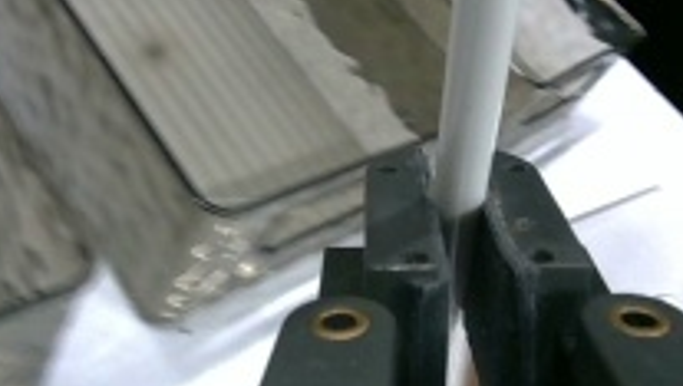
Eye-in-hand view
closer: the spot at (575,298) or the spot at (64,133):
the spot at (575,298)
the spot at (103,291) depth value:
0.270 meters
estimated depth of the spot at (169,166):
0.220 meters
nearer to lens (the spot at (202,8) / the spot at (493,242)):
the spot at (493,242)
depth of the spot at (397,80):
0.344 meters
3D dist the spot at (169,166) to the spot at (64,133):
0.072 meters
